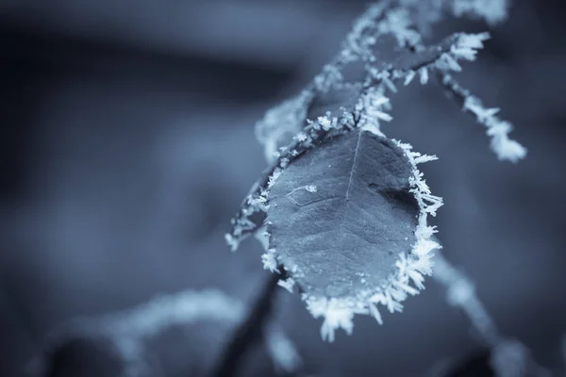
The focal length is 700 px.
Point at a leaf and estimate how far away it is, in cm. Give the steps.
Position in the image: (353, 227)
Edges: (330, 340), (362, 131)
Size in the image = √((362 - 330)² + (340 - 131)²) = 211 px
True size ≈ 3.1 cm
Distance = focal length × true size / size in the image = 700 × 3.1 / 211 = 10.3 cm
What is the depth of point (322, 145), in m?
0.111
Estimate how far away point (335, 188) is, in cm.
10.7
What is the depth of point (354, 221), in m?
0.103
